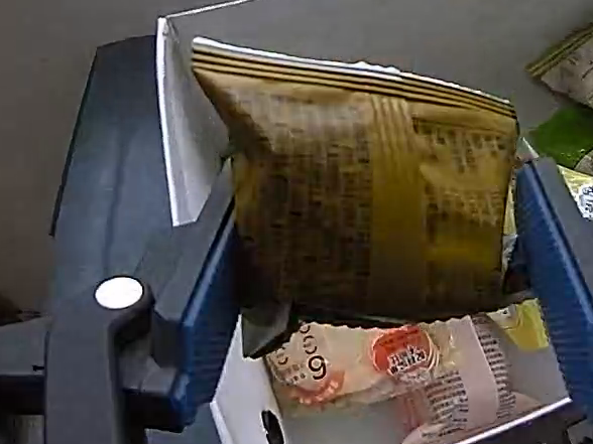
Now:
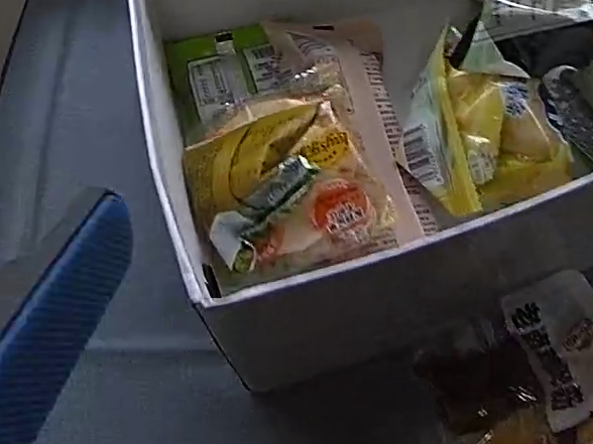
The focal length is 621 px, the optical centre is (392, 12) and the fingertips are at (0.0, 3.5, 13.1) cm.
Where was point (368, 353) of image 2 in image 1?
out of view
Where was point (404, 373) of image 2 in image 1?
out of view
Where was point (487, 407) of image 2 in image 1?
out of view
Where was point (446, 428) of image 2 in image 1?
out of view
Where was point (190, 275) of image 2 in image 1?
out of view
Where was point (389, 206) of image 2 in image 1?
[453, 347]
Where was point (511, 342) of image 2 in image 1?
out of view
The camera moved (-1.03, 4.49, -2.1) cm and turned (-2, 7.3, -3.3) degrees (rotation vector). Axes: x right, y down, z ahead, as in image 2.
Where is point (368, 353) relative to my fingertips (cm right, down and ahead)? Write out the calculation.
Match in image 1: out of view, so can't triangulate
Depth by eye: about 22.7 cm
Right of the camera: about -1.0 cm
Down from the camera: about 14.0 cm
Offset = (right, down, depth) - fingertips = (-1.0, 14.0, 22.7) - (0.0, 3.5, 13.1) = (-1.0, 10.5, 9.6) cm
Between the fingers? no
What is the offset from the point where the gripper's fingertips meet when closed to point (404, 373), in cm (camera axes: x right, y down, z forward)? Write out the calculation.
Match in image 1: out of view, so can't triangulate
Depth by eye: about 23.6 cm
Right of the camera: about 0.5 cm
Down from the camera: about 15.6 cm
Offset = (right, down, depth) - fingertips = (0.5, 15.6, 23.6) - (0.0, 3.5, 13.1) = (0.5, 12.1, 10.5) cm
Between the fingers? no
